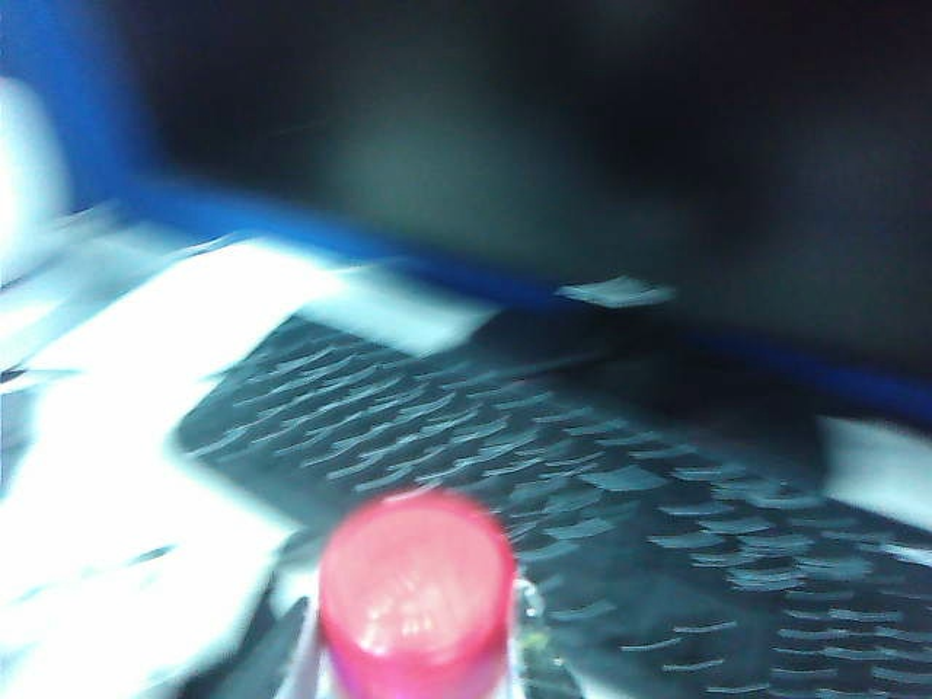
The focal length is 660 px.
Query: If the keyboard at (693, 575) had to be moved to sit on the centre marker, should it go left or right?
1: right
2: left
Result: 2
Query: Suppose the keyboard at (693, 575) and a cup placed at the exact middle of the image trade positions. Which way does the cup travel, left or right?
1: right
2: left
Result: 1
